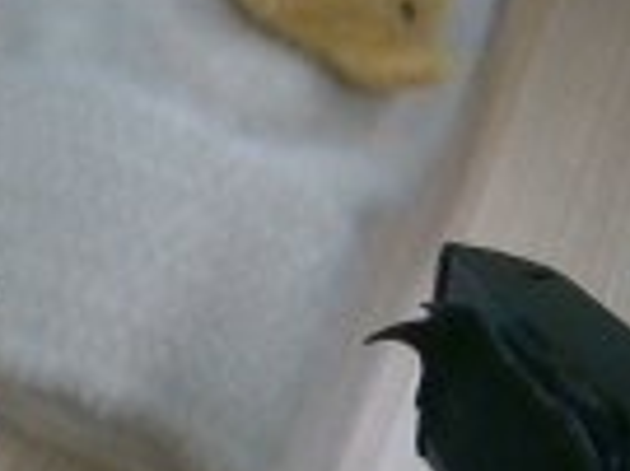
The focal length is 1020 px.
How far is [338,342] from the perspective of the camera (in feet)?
0.65

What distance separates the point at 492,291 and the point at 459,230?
0.12 m

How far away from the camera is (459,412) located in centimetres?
10.3

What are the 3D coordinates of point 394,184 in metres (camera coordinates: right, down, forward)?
(0.014, -0.009, 0.194)

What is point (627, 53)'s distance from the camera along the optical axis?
0.26 meters

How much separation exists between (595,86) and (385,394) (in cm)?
9.4

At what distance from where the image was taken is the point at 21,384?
156 mm

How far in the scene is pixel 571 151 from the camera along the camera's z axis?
0.778 ft

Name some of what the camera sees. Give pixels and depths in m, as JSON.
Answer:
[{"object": "pouch", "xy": [175, 207], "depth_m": 0.171}]

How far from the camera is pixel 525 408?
9.1 centimetres

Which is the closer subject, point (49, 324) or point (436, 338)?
point (436, 338)

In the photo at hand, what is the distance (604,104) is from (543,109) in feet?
0.05

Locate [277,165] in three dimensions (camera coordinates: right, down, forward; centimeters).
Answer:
(-0.7, -1.2, 17.6)

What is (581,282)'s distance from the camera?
22.3 cm

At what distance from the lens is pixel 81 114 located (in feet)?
0.56

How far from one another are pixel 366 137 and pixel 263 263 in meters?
0.03

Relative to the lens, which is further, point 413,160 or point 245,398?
point 413,160
